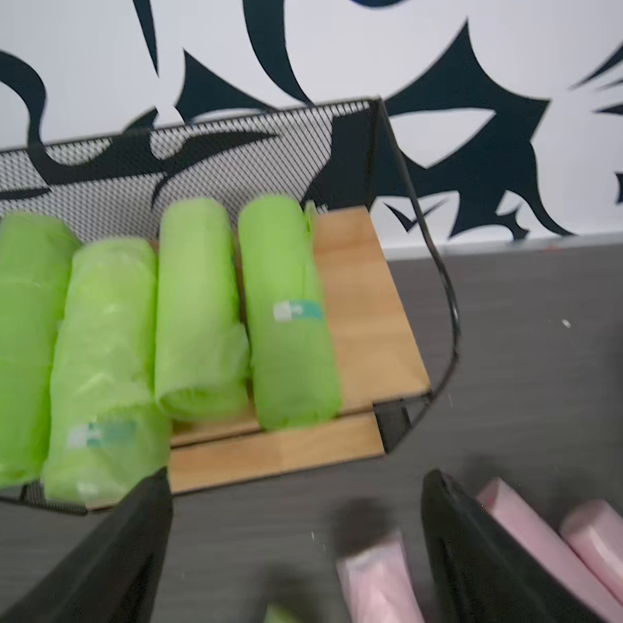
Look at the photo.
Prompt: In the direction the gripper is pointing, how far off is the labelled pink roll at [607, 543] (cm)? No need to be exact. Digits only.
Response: 10

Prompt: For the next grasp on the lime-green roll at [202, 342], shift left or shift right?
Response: left

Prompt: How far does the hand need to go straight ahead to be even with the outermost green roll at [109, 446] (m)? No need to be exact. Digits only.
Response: 0.05

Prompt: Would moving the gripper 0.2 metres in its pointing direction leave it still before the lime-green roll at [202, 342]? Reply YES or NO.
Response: NO.

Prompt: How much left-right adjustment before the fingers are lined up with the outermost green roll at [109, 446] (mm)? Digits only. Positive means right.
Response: -82

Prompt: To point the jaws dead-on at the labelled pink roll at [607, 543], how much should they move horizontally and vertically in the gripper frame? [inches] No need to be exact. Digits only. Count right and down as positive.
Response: [10, 7]

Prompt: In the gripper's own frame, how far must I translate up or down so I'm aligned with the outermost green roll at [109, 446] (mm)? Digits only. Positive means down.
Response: 39

